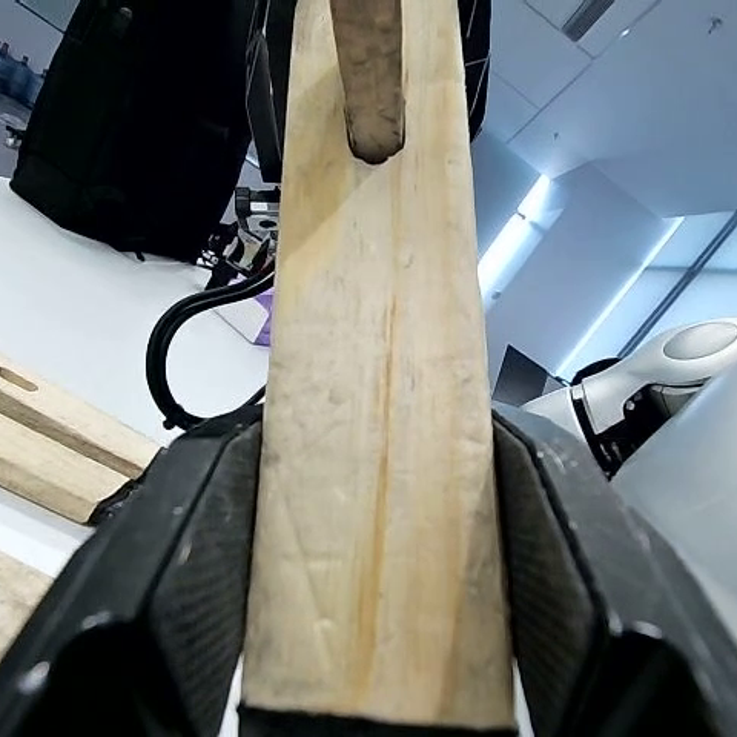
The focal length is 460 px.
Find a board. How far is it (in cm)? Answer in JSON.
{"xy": [380, 610], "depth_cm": 7.1}
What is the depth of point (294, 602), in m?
0.072
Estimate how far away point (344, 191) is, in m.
0.099
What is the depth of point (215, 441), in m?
0.071
